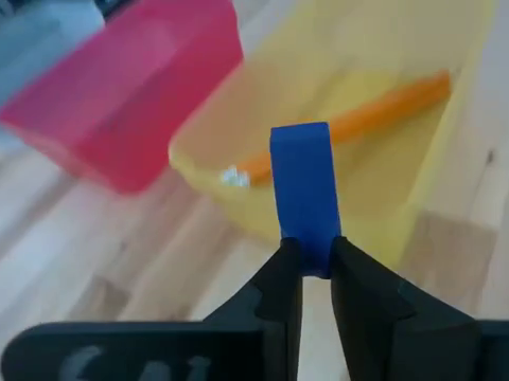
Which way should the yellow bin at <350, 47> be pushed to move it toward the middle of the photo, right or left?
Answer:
left
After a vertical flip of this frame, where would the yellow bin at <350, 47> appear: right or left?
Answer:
right
